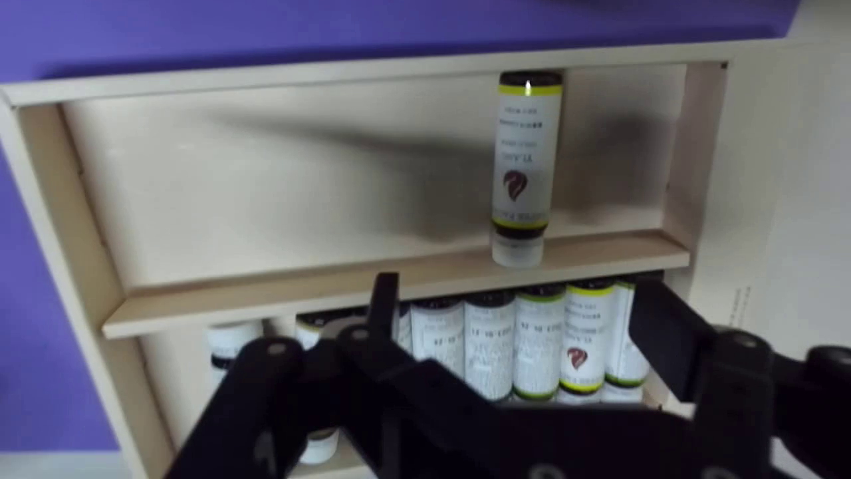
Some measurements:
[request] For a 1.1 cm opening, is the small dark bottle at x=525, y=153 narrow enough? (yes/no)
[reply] No
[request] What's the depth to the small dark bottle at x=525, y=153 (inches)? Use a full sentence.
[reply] The small dark bottle at x=525, y=153 is at a depth of 7.5 in.
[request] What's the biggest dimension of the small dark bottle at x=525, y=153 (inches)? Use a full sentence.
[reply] The overall length of the small dark bottle at x=525, y=153 works out to 3.2 in.
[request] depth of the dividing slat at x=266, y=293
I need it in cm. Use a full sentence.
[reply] Along the camera's viewing axis, the dividing slat at x=266, y=293 is 20.6 cm out.
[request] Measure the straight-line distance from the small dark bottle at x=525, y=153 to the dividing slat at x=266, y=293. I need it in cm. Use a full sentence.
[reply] The straight-line distance between the small dark bottle at x=525, y=153 and the dividing slat at x=266, y=293 is 12.1 cm.
